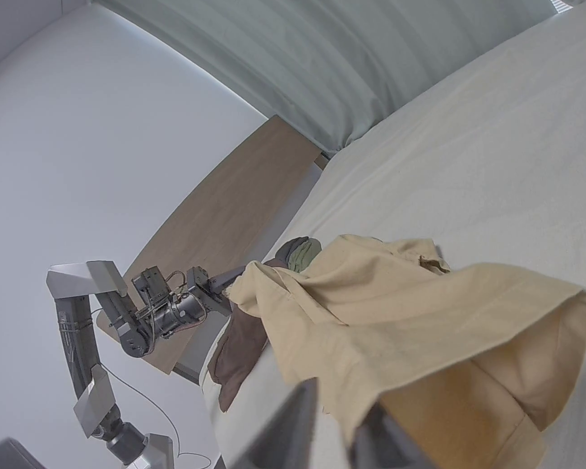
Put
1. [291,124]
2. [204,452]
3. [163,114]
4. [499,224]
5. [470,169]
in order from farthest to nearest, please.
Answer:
1. [291,124]
2. [163,114]
3. [204,452]
4. [470,169]
5. [499,224]

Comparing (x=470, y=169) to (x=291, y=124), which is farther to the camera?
(x=291, y=124)

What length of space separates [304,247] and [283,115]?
3.661 feet

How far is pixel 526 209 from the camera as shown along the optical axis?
178 mm

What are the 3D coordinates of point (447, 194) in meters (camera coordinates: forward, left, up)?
(0.318, -0.240, 0.068)

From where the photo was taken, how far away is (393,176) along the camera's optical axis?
1.769 ft

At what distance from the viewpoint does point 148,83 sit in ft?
4.029

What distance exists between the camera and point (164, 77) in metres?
1.281

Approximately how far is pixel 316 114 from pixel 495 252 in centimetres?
135.8

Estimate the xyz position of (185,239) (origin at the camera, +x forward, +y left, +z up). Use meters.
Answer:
(1.049, 0.495, -0.019)

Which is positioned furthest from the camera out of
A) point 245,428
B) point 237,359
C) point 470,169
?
point 237,359

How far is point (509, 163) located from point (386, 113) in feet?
3.382

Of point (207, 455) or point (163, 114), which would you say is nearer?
point (207, 455)

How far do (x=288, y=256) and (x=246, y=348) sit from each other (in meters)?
0.276

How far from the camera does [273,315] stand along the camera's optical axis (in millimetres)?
258

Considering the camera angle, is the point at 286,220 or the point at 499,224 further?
the point at 286,220

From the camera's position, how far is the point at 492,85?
1.321ft

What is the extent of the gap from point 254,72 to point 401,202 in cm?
133.6

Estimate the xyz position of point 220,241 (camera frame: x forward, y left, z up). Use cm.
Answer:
(110.5, 34.5, -2.9)

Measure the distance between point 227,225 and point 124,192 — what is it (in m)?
0.558

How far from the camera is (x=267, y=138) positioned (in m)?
1.375

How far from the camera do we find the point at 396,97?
1.016m

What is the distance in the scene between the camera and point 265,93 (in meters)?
1.362
